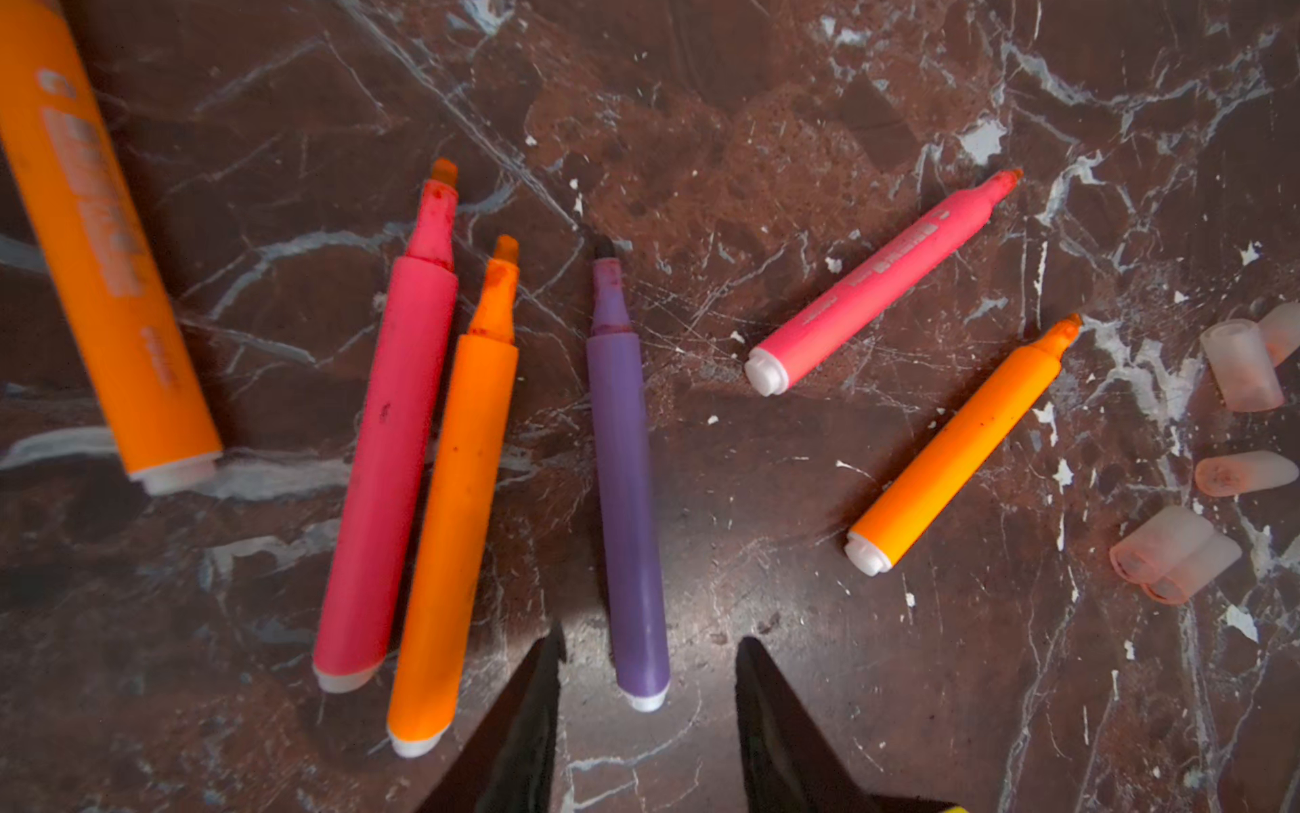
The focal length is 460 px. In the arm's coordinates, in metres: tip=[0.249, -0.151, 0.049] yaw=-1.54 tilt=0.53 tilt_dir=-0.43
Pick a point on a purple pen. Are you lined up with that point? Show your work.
Purple pen: pixel (638, 633)
Spot straight below the gripper: (613, 603)
Gap right in the picture: about 0.007 m
Gap up in the picture: about -0.007 m
Picture right, in the arm's axes = (cos(yaw), sin(yaw)) = (cos(-1.54), sin(-1.54)) = (0.031, -1.000)
Picture up, in the arm's axes = (-sin(yaw), cos(yaw)) = (1.000, 0.031)
Move = gap right * picture right + gap up * picture up = 0.007 * (0.031, -1.000) + (-0.007) * (1.000, 0.031) = (-0.007, -0.007) m
Target = tip + move = (0.249, -0.151) + (-0.007, -0.007) = (0.242, -0.158) m
Length of the move = sqrt((-0.007)^2 + (-0.007)^2) = 0.010 m
Lined up (within 0.02 m)? 0.010 < 0.02, so yes
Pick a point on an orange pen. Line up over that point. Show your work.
Orange pen: pixel (453, 534)
Spot straight below the gripper: (613, 603)
Gap right in the picture: about -0.040 m
Gap up in the picture: about 0.021 m
Picture right, in the arm's axes = (cos(yaw), sin(yaw)) = (cos(-1.54), sin(-1.54)) = (0.031, -1.000)
Picture up, in the arm's axes = (-sin(yaw), cos(yaw)) = (1.000, 0.031)
Move = gap right * picture right + gap up * picture up = -0.040 * (0.031, -1.000) + 0.021 * (1.000, 0.031) = (0.020, 0.041) m
Target = tip + move = (0.249, -0.151) + (0.020, 0.041) = (0.269, -0.110) m
Length of the move = sqrt(0.020^2 + 0.041^2) = 0.046 m
Lined up before moving (within 0.02 m)? 0.046 >= 0.02, so no
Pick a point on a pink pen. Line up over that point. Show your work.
Pink pen: pixel (810, 337)
Spot straight below the gripper: (613, 603)
Gap right in the picture: about 0.058 m
Gap up in the picture: about 0.070 m
Picture right, in the arm's axes = (cos(yaw), sin(yaw)) = (cos(-1.54), sin(-1.54)) = (0.031, -1.000)
Picture up, in the arm's axes = (-sin(yaw), cos(yaw)) = (1.000, 0.031)
Move = gap right * picture right + gap up * picture up = 0.058 * (0.031, -1.000) + 0.070 * (1.000, 0.031) = (0.072, -0.056) m
Target = tip + move = (0.249, -0.151) + (0.072, -0.056) = (0.321, -0.207) m
Length of the move = sqrt(0.072^2 + (-0.056)^2) = 0.091 m
Lined up before moving (within 0.02 m)? 0.091 >= 0.02, so no
